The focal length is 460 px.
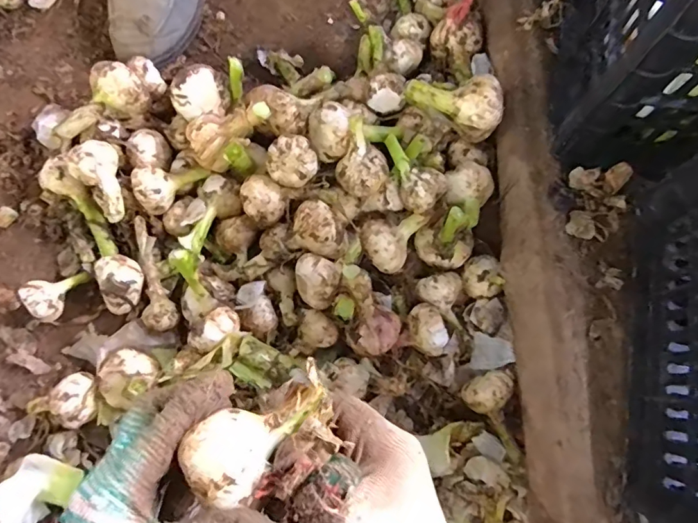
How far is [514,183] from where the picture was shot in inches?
18.00

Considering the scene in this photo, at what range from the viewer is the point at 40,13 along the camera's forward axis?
2.017ft

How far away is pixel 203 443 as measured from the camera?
228 mm

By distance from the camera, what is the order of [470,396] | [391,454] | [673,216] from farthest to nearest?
1. [470,396]
2. [673,216]
3. [391,454]

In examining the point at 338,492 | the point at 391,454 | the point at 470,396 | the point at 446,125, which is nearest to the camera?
the point at 338,492

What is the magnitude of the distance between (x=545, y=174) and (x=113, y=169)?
43.5 centimetres

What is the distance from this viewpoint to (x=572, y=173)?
1.455ft

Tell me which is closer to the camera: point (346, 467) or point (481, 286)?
point (346, 467)

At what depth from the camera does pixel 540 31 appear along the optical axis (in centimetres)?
49.0

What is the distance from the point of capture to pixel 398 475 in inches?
9.21

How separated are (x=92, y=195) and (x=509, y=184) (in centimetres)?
44.5

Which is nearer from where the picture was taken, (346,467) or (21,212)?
(346,467)

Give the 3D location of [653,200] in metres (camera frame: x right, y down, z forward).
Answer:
(0.273, -0.054, 0.410)

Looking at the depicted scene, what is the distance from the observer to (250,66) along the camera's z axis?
1.975 ft

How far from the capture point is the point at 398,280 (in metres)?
0.51

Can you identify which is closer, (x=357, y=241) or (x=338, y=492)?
(x=338, y=492)

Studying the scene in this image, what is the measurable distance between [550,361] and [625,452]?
0.297 ft

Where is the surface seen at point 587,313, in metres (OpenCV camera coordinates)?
(0.216, 0.047, 0.414)

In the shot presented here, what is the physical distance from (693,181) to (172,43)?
0.59 metres

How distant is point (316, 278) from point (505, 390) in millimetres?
207

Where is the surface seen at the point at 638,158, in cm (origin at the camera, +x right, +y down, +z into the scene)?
(27.5, -9.8, 43.4)

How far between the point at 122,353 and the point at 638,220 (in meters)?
0.51

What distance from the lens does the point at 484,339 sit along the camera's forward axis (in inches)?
18.60
